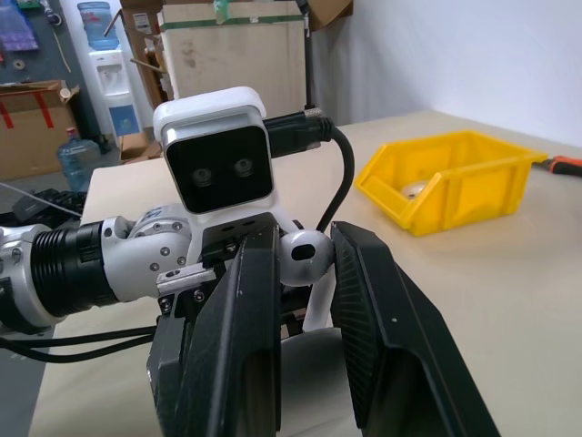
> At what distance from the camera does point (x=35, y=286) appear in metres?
The camera is 0.212 metres from point (x=35, y=286).
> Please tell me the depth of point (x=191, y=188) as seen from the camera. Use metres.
I'd say 0.150 metres.
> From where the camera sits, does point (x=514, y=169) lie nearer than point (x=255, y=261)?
No
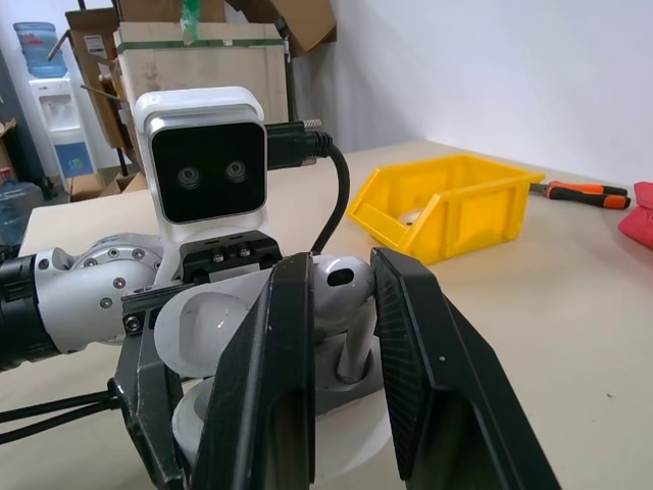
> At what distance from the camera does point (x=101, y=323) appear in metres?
The camera is 0.209 metres from point (x=101, y=323).
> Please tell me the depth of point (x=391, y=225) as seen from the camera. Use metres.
I'd say 0.399 metres.
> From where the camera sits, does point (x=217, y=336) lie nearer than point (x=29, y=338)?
Yes
